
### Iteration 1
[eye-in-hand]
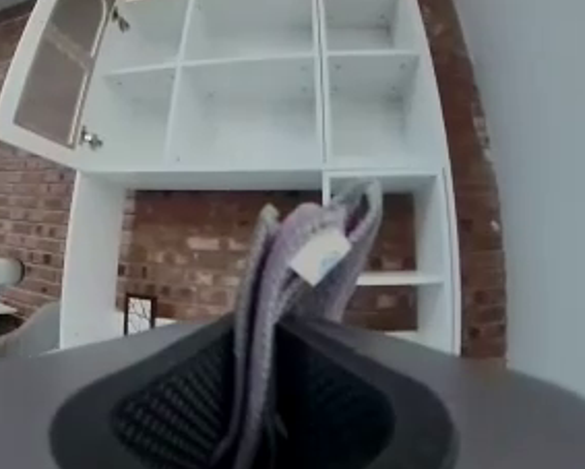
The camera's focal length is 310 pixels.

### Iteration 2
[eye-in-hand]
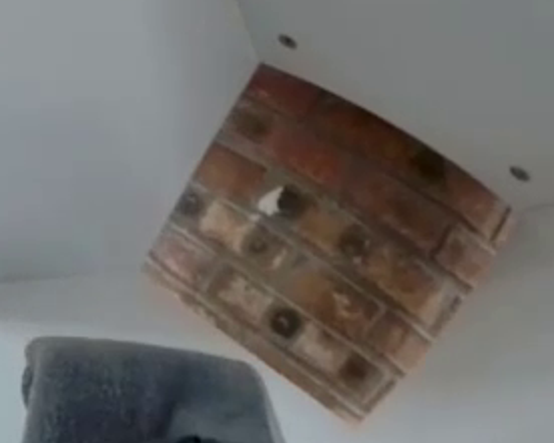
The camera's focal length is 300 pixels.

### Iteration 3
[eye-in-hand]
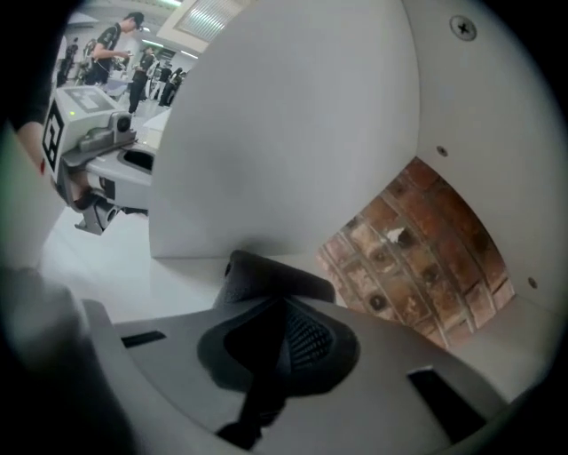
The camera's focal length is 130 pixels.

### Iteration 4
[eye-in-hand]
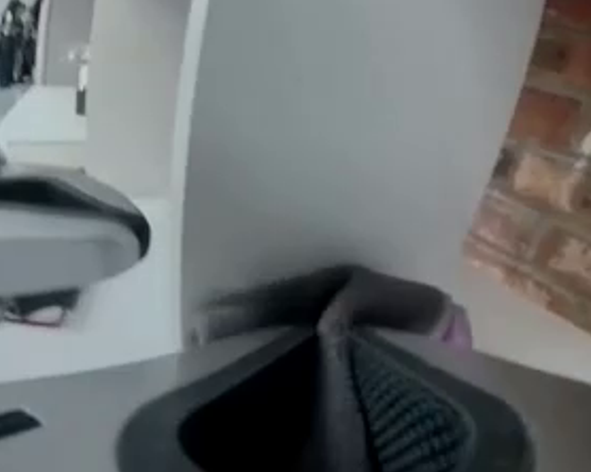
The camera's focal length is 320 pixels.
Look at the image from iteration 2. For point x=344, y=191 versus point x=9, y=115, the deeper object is point x=344, y=191.
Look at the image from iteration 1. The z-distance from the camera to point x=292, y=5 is 85 cm.
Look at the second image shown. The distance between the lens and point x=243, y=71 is 26 cm.
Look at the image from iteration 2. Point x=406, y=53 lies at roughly 17 cm from the camera.
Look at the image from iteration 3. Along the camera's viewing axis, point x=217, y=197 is 7 cm out.
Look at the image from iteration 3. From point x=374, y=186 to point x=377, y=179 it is 1 cm.
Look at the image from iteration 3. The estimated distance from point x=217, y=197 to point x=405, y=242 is 30 cm.
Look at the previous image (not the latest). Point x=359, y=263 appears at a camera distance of 26 cm.
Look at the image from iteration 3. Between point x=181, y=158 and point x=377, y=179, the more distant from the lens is point x=377, y=179.
